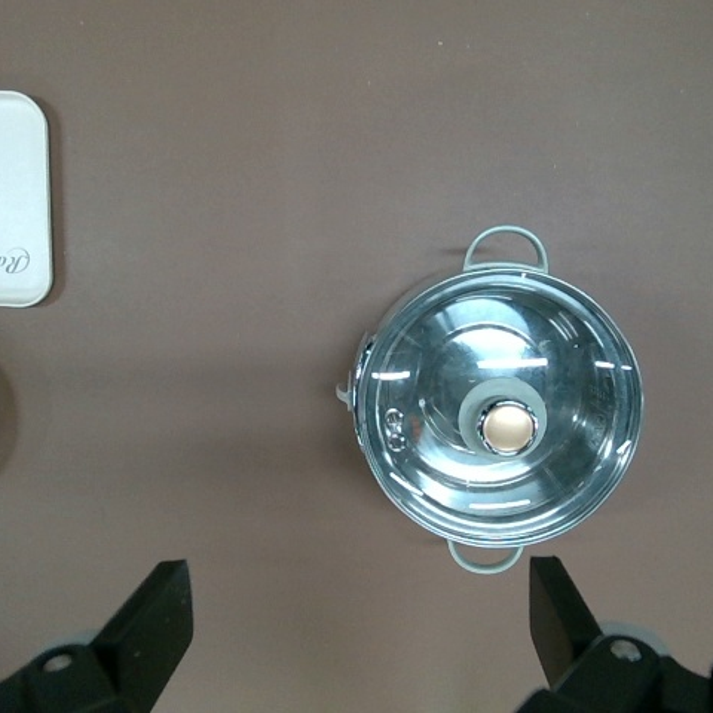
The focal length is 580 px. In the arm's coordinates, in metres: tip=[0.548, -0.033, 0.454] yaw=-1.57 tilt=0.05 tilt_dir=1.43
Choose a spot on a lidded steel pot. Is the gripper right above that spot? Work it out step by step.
Lidded steel pot: pixel (504, 421)
Going straight down, the gripper lands at: (403, 380)
Gap right in the picture ≈ 0.079 m
Gap up in the picture ≈ -0.017 m
Picture right, in the arm's axes = (cos(yaw), sin(yaw)) = (cos(-1.57), sin(-1.57)) = (0.001, -1.000)
Picture up, in the arm's axes = (-sin(yaw), cos(yaw)) = (1.000, 0.001)
Move = gap right * picture right + gap up * picture up = 0.079 * (0.001, -1.000) + (-0.017) * (1.000, 0.001) = (-0.017, -0.079) m
Goal = tip + move = (0.548, -0.033) + (-0.017, -0.079) = (0.531, -0.112) m
Distance to move = sqrt((-0.017)^2 + (-0.079)^2) = 0.081 m
Lined up (within 0.02 m)? 0.081 >= 0.02, so no
